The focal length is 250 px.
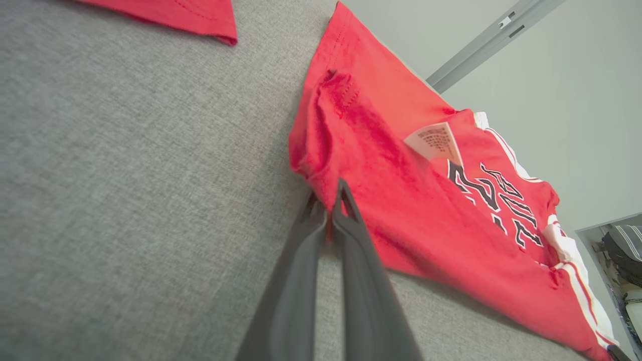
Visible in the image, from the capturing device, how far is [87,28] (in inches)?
3.94

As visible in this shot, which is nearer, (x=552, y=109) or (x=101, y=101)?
(x=101, y=101)

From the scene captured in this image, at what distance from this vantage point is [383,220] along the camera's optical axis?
0.131 meters

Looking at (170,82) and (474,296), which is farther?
(474,296)

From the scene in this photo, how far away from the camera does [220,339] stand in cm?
8.4

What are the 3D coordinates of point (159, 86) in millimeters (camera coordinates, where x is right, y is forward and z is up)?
(-71, 108, 39)

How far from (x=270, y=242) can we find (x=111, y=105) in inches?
3.30

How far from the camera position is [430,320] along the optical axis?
0.448ft

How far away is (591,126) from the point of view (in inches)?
24.14

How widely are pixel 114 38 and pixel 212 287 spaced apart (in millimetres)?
115

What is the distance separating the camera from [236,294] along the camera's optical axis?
0.092 meters

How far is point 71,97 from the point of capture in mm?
88

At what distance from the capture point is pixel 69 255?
0.072 m

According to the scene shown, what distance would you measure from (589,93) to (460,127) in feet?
2.003

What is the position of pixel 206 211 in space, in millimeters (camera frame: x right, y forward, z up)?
(-45, 98, -15)

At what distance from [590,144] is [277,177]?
93.4 centimetres

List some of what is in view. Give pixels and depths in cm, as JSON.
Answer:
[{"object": "garment", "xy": [402, 210], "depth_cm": 14.7}]

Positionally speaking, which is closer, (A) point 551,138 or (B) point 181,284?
(B) point 181,284
